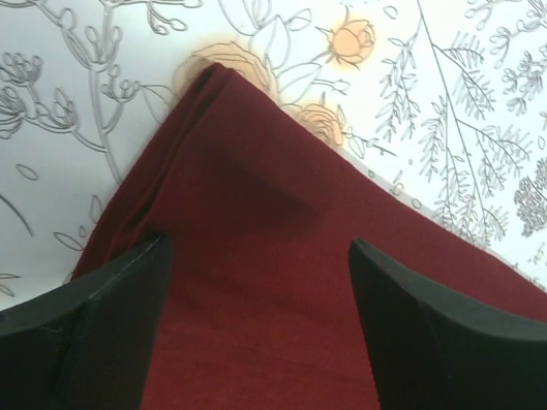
1. How far off is pixel (436,151) from whoever took this picture?
(a) 13.7 centimetres
(b) 19.6 centimetres
(c) 9.6 centimetres
(b) 19.6 centimetres
2. Compared to pixel (184,23), how much farther from the lens is pixel (432,60)?
(a) 11.4 centimetres
(b) 4.8 centimetres
(c) 7.4 centimetres
(d) 17.6 centimetres
(b) 4.8 centimetres
3. does the camera sit more than 30 centimetres from pixel (467,144)
(a) Yes
(b) No
(b) No
4. How much farther away does pixel (535,281) sit than pixel (79,388)?
(a) 10.3 centimetres
(b) 20.2 centimetres
(c) 5.3 centimetres
(b) 20.2 centimetres
5. How far is pixel (211,64) from where the picture was taken?
(a) 5.9 centimetres
(b) 20.5 centimetres
(c) 8.9 centimetres
(d) 13.5 centimetres
(d) 13.5 centimetres
6. Measure how far pixel (79,388) and pixel (184,23) are from each other.
(a) 5.1 centimetres
(b) 10.7 centimetres
(b) 10.7 centimetres
